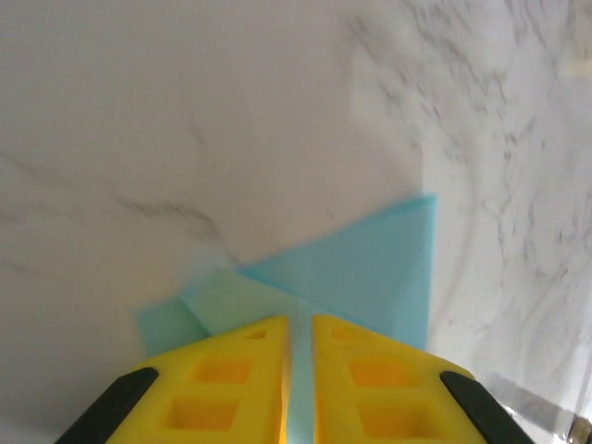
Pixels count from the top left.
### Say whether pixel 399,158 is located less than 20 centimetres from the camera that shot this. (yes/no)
Yes

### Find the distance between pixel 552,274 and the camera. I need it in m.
Approx. 0.235 metres

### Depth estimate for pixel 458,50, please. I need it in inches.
Approx. 4.4 inches

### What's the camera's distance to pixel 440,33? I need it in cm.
Approx. 10.5 centimetres

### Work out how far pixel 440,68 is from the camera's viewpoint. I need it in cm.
Approx. 10.9 centimetres

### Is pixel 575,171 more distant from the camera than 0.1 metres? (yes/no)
Yes

